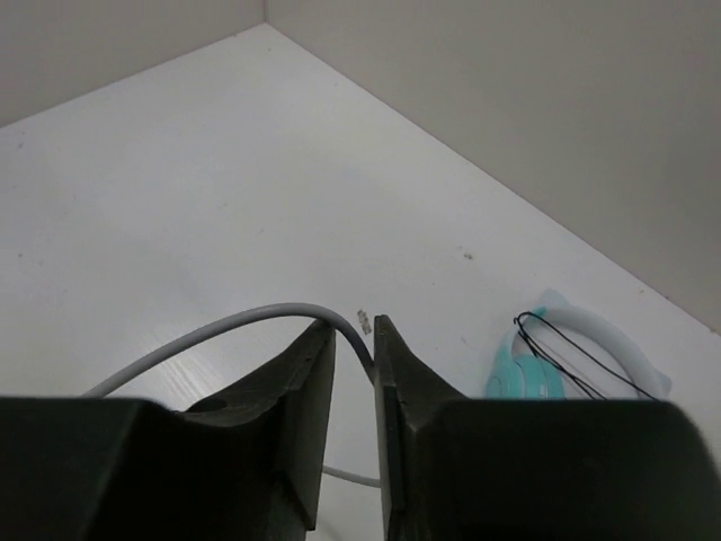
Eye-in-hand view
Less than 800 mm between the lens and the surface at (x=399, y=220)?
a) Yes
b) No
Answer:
a
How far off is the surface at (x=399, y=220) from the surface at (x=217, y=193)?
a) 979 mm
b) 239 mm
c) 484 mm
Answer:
b
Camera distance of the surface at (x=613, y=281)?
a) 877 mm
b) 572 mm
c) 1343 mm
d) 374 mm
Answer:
b
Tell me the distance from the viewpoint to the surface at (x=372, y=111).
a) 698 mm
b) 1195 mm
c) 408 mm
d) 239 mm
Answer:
a
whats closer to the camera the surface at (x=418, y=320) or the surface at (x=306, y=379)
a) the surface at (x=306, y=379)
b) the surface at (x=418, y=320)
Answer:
a
